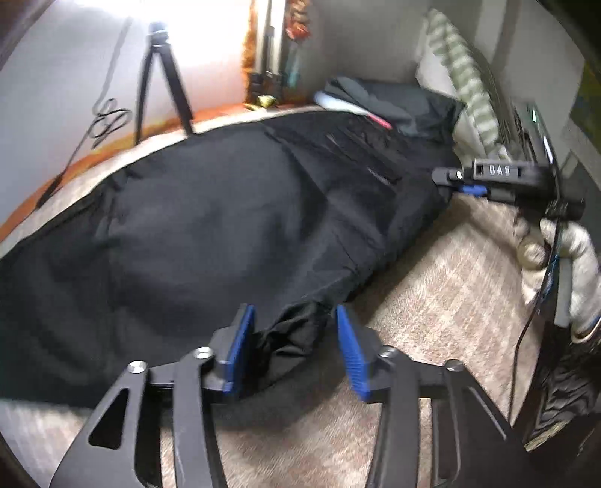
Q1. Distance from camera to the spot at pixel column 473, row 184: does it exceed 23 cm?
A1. no

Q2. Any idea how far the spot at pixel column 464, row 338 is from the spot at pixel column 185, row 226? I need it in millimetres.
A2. Just about 236 mm.

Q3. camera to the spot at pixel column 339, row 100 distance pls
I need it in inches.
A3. That's 13.9 in.

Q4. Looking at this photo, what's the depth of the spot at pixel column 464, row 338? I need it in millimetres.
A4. The camera is 139 mm from the spot at pixel column 464, row 338.

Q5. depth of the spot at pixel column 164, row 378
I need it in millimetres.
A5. That's 61 mm.

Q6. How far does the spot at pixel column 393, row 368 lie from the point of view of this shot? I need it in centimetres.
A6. Approximately 6.5 cm.

